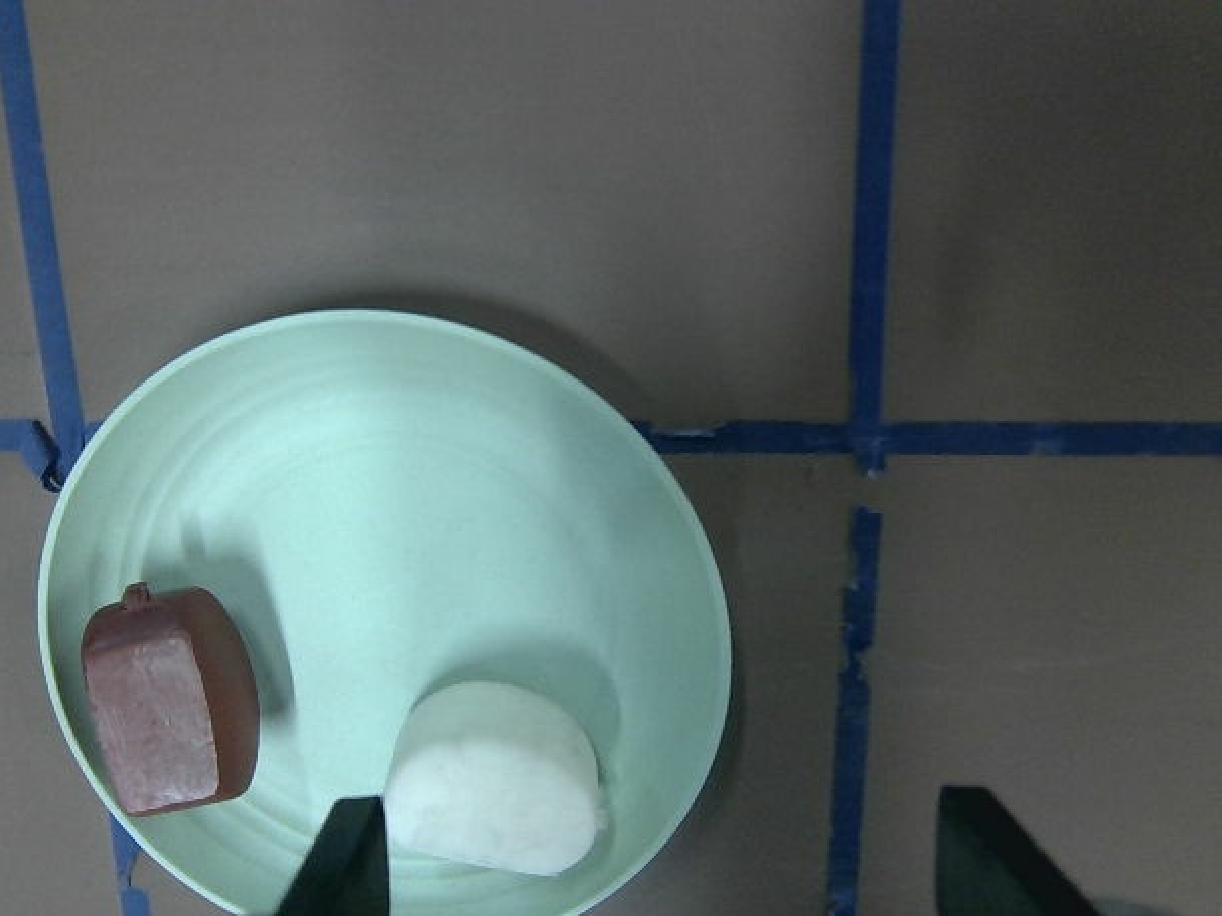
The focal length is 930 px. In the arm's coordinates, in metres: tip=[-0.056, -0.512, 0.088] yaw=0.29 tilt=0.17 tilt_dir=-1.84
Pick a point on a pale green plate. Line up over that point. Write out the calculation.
Pale green plate: at (413, 512)
Spot straight below the gripper: (663, 591)
Offset right in the image ~ -0.073 m
Offset up in the image ~ 0.020 m
Image right, in the arm's axes = (cos(yaw), sin(yaw)) = (cos(0.29), sin(0.29)) = (0.958, 0.286)
Image up, in the arm's axes = (-sin(yaw), cos(yaw)) = (-0.286, 0.958)
Move = offset right * image right + offset up * image up = -0.073 * (0.958, 0.286) + 0.020 * (-0.286, 0.958) = (-0.076, -0.002) m
Goal = tip + move = (-0.056, -0.512) + (-0.076, -0.002) = (-0.132, -0.514) m
Length of the move = sqrt((-0.076)**2 + (-0.002)**2) = 0.076 m
Lined up before moving (within 0.02 m)? 0.076 >= 0.02, so no
